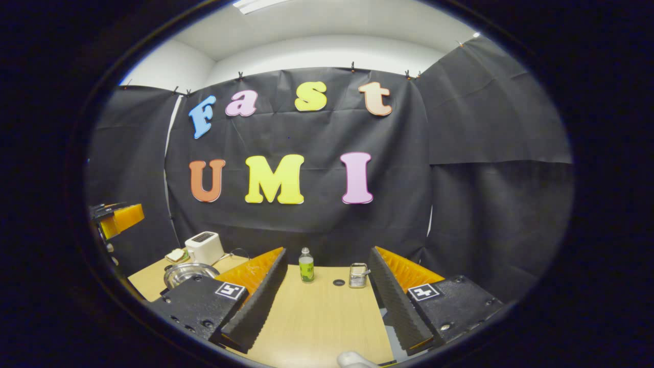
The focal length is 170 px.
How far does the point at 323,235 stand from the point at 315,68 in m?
1.227

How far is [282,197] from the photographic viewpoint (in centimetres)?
87.9

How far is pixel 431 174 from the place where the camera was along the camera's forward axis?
0.815m

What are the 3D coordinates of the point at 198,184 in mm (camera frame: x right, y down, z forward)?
(-843, -24, 818)

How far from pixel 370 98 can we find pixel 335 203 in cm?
73.4

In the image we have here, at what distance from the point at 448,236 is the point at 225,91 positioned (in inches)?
69.13

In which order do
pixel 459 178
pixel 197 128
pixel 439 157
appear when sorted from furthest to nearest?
pixel 197 128, pixel 439 157, pixel 459 178

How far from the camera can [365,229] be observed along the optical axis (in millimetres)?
872

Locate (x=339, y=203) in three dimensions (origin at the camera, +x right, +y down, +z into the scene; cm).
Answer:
(5.6, 9.4, 86.7)

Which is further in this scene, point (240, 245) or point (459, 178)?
point (240, 245)

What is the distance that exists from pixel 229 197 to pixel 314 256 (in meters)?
0.626

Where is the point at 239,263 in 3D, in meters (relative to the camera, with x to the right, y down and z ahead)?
(-0.477, 0.460, 0.695)

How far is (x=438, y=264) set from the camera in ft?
2.212

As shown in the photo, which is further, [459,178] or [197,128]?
[197,128]

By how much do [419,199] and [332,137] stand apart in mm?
631

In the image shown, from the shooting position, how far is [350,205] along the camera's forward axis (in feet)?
2.837

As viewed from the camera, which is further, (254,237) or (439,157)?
(254,237)

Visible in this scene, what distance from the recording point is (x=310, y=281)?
618mm

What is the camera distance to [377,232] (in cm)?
87.0

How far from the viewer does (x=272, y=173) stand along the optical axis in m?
0.872

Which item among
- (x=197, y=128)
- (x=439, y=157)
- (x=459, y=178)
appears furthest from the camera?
(x=197, y=128)

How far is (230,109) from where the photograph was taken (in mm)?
808

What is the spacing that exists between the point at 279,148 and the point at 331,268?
79.0 cm
